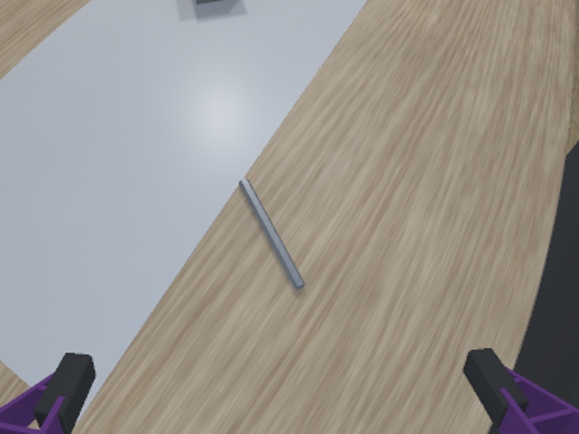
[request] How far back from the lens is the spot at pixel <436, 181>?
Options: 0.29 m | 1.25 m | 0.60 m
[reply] 0.29 m
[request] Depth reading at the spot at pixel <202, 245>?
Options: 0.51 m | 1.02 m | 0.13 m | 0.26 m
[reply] 0.26 m
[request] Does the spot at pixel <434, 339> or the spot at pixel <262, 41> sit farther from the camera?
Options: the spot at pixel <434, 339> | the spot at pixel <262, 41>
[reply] the spot at pixel <262, 41>
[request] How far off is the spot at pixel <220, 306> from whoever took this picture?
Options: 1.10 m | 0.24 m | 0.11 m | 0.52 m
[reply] 0.24 m
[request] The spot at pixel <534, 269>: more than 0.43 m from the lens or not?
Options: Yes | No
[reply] No
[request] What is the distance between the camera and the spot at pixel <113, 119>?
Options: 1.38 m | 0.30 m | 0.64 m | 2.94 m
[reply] 0.30 m
